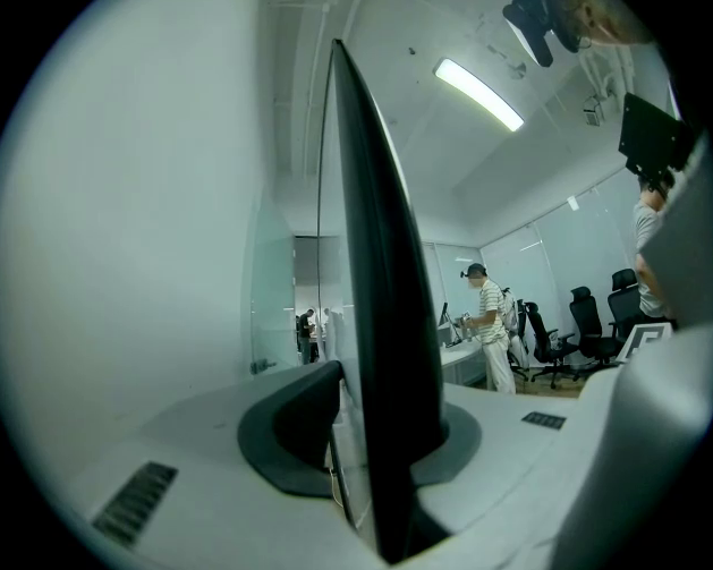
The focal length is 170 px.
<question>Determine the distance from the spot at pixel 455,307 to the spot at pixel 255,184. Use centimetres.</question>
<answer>265.1 cm</answer>
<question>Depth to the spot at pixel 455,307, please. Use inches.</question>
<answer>85.8 in</answer>
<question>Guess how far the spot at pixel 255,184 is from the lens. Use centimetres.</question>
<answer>110.4 cm</answer>
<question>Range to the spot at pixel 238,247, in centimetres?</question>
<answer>89.2 cm</answer>
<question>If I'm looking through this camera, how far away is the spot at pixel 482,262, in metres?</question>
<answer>2.534 m</answer>
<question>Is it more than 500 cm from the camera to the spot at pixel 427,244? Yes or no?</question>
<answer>No</answer>
